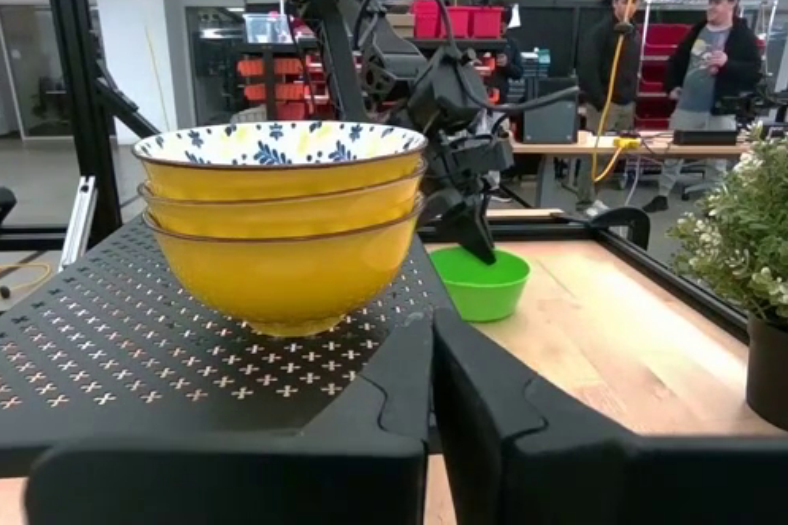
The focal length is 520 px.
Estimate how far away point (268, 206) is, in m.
0.173
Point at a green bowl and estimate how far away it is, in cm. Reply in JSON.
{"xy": [479, 287], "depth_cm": 52.8}
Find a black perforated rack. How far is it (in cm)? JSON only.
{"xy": [110, 357], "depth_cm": 21.4}
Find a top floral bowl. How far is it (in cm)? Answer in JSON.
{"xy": [233, 170], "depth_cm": 16.8}
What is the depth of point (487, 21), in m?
2.895
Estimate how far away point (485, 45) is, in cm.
288.0
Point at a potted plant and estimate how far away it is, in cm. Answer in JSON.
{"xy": [779, 240], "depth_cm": 32.4}
